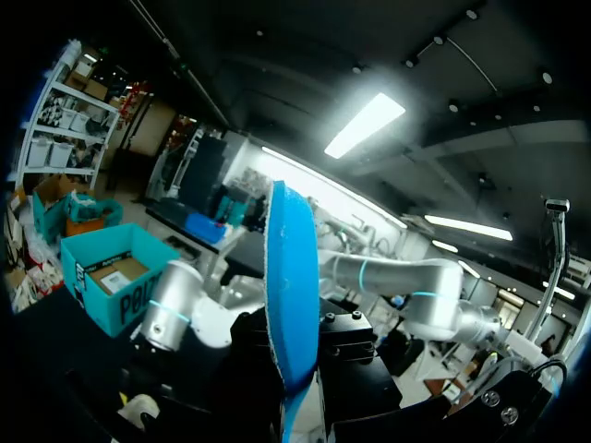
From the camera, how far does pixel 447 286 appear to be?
0.32 metres

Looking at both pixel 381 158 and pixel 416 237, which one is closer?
pixel 381 158

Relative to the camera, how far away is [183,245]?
4.680 feet

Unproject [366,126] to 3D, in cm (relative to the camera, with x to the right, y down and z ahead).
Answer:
(66.0, -101.3, 172.1)

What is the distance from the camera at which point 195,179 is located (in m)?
1.76

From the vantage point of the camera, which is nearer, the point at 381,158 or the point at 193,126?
the point at 381,158

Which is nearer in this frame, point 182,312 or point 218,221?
point 182,312

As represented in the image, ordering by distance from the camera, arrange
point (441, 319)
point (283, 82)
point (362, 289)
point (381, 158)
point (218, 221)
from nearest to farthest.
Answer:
point (441, 319), point (362, 289), point (218, 221), point (283, 82), point (381, 158)

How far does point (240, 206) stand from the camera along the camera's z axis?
6.697ft

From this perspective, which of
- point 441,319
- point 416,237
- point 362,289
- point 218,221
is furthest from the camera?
point 416,237

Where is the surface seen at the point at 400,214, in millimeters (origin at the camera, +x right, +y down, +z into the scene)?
(2625, -320, 4700)

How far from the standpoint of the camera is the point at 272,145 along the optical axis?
14.546 ft

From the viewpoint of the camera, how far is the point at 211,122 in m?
4.08

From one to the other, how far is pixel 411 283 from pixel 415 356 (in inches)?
75.80

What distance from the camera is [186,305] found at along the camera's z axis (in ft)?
1.10

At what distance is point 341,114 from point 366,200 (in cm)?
260.4

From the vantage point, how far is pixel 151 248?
653mm

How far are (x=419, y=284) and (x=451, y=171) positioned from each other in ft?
10.04

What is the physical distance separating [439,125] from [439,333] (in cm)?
254.2

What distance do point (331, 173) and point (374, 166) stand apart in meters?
1.23

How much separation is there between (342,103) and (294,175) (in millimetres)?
2449

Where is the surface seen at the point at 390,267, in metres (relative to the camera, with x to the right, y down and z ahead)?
(0.226, 0.103, 0.453)

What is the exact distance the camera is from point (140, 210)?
9.281 ft
